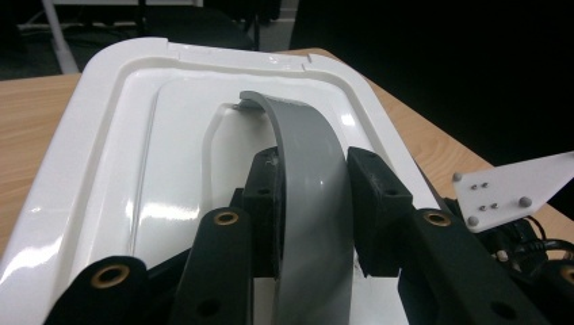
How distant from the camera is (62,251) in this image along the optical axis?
0.08 metres

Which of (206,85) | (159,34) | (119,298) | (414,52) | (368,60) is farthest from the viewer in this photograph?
(368,60)

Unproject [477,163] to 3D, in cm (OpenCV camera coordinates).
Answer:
(31.0, 0.1, 47.6)

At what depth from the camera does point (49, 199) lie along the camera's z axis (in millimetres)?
89

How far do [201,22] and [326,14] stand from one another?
54.0cm

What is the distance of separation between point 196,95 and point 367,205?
0.12 meters

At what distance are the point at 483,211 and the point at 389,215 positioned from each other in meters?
0.17

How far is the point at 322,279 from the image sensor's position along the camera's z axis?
8.0 centimetres

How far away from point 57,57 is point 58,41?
0.08 meters

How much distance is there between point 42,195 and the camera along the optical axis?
0.09 meters

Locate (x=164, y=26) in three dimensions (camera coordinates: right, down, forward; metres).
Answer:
(-0.448, -0.499, 1.067)

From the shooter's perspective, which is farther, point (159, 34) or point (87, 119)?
point (159, 34)

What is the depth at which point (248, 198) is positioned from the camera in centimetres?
7.4

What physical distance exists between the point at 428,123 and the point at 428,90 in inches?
16.95

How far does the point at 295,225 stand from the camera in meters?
0.08

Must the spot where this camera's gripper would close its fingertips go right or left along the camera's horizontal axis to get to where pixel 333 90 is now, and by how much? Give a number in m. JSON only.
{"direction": "right", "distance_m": 0.022}

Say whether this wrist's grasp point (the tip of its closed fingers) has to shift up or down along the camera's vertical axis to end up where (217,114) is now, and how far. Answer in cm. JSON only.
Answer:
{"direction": "up", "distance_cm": 3.3}

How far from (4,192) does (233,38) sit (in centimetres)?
97.9

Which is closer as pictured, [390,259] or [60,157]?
[390,259]

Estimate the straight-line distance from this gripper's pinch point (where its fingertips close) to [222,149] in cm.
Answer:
4.9

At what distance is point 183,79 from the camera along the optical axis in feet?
0.55

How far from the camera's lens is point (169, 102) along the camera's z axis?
6.03 inches

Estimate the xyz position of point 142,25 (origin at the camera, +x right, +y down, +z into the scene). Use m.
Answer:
(-0.474, -0.452, 0.958)

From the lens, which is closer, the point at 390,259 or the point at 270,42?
the point at 390,259

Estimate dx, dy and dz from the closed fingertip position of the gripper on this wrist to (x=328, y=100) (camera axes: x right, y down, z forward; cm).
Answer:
(1.7, -4.7, 7.5)

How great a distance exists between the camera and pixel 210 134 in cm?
14.4

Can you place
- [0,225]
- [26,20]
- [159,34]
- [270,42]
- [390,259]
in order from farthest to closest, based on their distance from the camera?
[270,42] → [26,20] → [159,34] → [0,225] → [390,259]
